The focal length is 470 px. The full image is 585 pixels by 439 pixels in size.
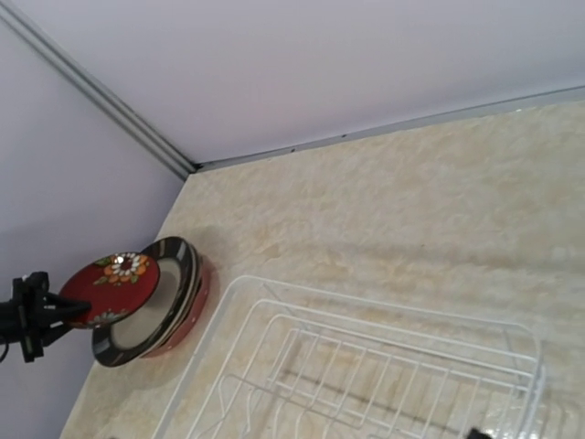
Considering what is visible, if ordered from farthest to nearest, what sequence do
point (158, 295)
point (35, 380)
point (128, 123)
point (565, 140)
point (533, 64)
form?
point (128, 123) → point (35, 380) → point (158, 295) → point (533, 64) → point (565, 140)

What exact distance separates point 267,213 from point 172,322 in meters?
0.216

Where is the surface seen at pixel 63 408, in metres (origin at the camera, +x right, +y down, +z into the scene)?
(-0.409, 0.343, 0.765)

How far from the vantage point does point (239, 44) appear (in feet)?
2.138

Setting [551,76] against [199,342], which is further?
[199,342]

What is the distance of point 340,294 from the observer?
1.730 feet

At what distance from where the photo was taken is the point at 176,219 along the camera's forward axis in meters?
0.880

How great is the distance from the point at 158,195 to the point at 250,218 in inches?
12.67

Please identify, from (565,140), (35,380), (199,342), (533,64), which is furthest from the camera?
(35,380)

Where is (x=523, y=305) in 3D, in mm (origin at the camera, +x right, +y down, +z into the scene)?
(212, 78, 391)

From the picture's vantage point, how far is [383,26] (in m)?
0.542

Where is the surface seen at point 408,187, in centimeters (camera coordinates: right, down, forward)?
(14.7, -3.9, 56.2)

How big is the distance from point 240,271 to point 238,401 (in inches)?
7.83

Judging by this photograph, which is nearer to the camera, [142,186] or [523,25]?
[523,25]

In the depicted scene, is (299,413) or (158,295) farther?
(158,295)

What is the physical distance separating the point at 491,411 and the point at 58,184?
774mm

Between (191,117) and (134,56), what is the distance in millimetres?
158

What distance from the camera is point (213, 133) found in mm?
874

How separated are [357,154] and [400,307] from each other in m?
0.265

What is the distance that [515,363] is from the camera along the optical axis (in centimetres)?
36.6

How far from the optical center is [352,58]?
604 millimetres

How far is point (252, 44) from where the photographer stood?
25.30 inches

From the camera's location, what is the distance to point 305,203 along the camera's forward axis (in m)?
0.665
